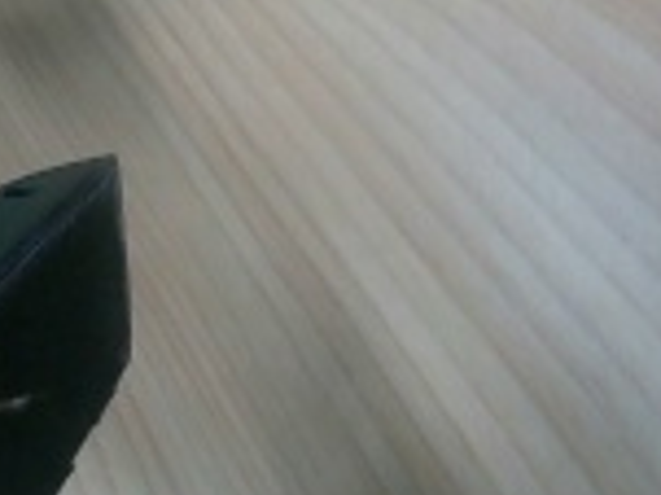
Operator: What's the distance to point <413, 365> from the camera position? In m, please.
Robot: 0.144
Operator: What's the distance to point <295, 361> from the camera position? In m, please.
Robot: 0.147
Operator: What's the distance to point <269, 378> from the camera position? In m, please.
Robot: 0.147
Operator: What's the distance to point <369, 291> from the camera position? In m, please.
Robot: 0.151
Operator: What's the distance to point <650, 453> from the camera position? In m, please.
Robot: 0.131
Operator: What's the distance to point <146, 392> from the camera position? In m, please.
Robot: 0.149
